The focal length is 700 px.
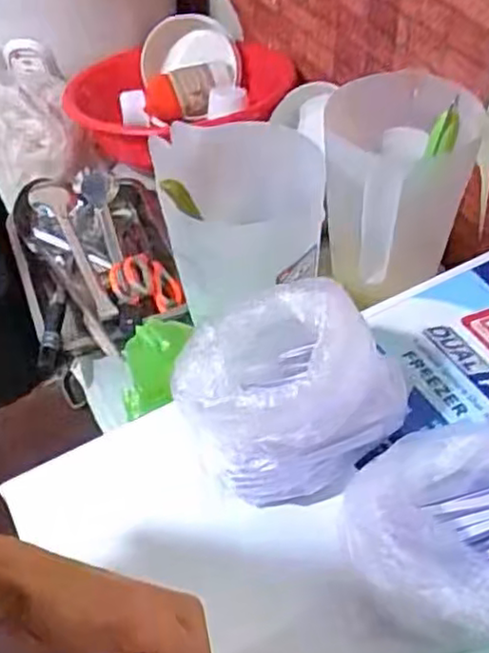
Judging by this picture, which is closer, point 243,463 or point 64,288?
point 243,463

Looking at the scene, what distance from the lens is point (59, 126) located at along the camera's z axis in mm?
1094

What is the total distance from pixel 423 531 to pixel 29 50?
103.4 cm

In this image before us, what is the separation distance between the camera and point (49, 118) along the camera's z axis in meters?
1.102

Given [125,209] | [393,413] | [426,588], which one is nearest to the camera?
[426,588]

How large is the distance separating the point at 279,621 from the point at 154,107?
0.900 meters

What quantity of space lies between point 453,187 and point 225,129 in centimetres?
25.6

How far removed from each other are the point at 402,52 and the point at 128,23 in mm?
607

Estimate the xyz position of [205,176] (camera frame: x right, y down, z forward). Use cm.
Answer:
(-4.2, -16.4, 78.1)

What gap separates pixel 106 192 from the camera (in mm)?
1005

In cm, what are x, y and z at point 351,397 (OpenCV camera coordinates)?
(8.0, 5.3, 51.9)

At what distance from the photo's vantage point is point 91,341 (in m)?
0.872

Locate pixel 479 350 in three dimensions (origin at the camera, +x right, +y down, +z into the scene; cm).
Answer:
(22.6, 2.3, 66.8)

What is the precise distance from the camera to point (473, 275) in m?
0.715

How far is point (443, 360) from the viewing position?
654 millimetres

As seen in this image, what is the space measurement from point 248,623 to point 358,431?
0.561 feet

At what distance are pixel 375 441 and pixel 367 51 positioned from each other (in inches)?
23.96

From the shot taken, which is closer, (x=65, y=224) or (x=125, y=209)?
(x=65, y=224)

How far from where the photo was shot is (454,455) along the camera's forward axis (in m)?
0.514

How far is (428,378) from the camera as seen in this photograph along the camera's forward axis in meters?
0.636

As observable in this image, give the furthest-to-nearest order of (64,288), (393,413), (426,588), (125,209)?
(125,209), (64,288), (393,413), (426,588)

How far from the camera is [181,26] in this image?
1.230 metres
